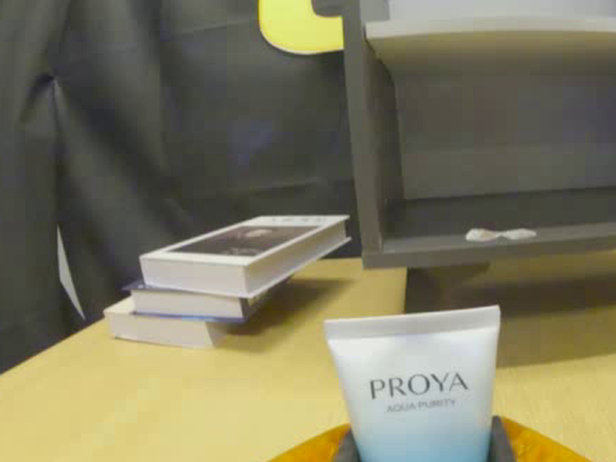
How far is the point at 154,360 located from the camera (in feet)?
0.797

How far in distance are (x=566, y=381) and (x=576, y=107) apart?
8.08 inches

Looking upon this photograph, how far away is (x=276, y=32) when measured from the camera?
15.63 inches

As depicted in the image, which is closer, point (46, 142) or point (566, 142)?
point (566, 142)

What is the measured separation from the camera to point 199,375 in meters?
0.221

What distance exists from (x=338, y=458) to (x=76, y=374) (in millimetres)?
190

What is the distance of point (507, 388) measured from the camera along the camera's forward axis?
0.162 metres

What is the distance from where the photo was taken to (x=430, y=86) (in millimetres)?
267

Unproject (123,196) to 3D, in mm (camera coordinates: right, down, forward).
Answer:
(-205, -40, 463)

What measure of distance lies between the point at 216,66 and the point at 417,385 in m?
0.410

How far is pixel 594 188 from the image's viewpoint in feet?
0.835

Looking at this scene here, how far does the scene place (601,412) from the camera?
12.9 centimetres

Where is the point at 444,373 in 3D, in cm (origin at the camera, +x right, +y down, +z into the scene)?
(2.9, 3.7, 9.2)

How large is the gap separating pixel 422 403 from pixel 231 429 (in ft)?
0.358

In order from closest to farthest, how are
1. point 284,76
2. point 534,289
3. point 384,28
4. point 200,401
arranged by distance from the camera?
1. point 384,28
2. point 200,401
3. point 534,289
4. point 284,76

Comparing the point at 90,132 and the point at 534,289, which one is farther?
the point at 90,132

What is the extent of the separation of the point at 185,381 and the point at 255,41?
0.349 m

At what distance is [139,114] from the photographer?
1.444 feet

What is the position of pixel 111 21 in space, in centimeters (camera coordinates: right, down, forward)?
(-24.4, -26.0, 43.0)

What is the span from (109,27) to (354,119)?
421 mm

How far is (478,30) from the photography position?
0.470ft

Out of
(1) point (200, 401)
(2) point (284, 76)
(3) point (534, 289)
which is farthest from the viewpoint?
(2) point (284, 76)

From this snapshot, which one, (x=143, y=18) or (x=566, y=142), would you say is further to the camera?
(x=143, y=18)
